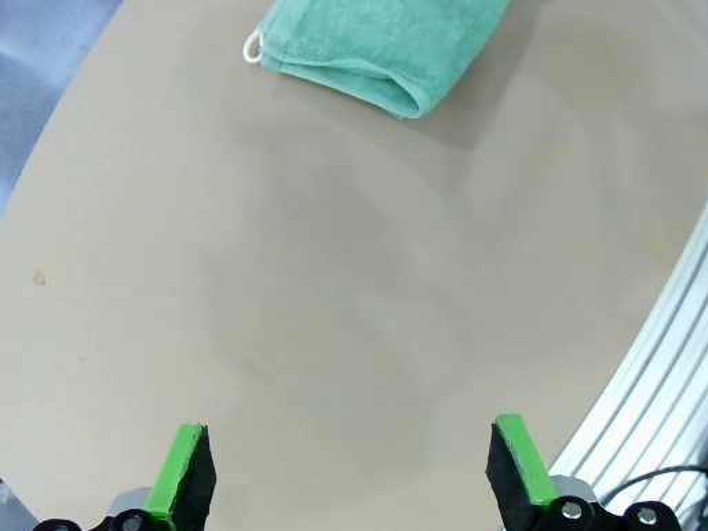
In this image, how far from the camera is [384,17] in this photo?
402 mm

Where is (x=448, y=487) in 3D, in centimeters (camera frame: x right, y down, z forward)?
(7.6, 17.8, 36.9)

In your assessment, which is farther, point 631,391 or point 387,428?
point 631,391

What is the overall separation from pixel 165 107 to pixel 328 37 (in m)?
0.17

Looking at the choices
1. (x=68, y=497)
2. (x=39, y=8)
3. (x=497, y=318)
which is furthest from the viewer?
(x=39, y=8)

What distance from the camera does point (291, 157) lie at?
41.0 cm

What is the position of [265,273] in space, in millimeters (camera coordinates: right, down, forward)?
(-73, 6, 408)

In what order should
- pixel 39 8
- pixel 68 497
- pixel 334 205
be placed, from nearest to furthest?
pixel 334 205 → pixel 68 497 → pixel 39 8

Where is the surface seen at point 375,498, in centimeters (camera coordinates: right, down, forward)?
(1.8, 19.1, 37.9)

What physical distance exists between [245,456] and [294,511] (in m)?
0.06

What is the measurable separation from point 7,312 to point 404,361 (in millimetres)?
436

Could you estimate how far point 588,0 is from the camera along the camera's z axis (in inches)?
14.61

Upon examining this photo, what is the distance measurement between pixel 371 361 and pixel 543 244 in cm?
16.3

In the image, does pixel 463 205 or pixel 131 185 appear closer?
pixel 463 205

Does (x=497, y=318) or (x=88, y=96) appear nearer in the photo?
(x=497, y=318)

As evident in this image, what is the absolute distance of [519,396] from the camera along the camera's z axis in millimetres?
364

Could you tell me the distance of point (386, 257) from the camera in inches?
15.38

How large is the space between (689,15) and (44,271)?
27.16 inches

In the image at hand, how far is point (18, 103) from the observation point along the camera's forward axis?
156.5 centimetres

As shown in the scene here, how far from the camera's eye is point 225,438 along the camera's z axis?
406 mm

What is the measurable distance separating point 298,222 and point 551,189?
0.20 m

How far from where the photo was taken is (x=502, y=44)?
38.4 centimetres

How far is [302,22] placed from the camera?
1.366 ft
